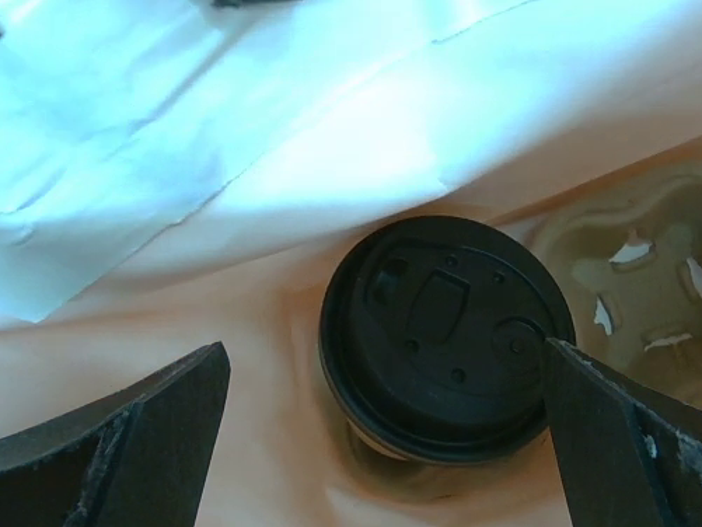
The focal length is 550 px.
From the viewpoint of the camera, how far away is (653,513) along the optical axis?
82mm

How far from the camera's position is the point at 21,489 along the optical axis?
2.67 inches

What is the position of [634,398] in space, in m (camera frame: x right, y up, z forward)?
(0.052, -0.025, 0.095)

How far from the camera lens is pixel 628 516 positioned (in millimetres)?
91

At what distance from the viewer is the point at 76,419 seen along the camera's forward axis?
9.5 cm

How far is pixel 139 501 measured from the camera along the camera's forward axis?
0.097 metres

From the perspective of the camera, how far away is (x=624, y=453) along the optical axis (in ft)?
0.305

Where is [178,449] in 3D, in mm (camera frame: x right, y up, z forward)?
(-36, -39, 115)

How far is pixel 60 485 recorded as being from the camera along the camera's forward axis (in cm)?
7.6

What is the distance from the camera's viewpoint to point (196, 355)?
0.441 ft

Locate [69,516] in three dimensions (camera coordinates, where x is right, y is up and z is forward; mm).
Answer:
(-39, -35, 77)

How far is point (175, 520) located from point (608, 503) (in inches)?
3.43

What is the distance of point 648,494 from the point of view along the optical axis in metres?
0.084
